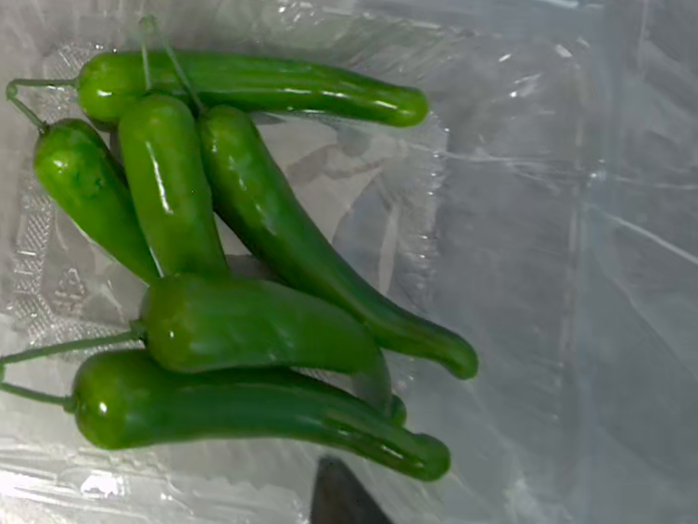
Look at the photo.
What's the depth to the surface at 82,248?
193 millimetres
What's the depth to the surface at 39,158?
162 millimetres
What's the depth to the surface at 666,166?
265 millimetres
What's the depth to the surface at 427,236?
236 millimetres
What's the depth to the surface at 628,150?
260 millimetres
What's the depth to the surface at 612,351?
262 millimetres
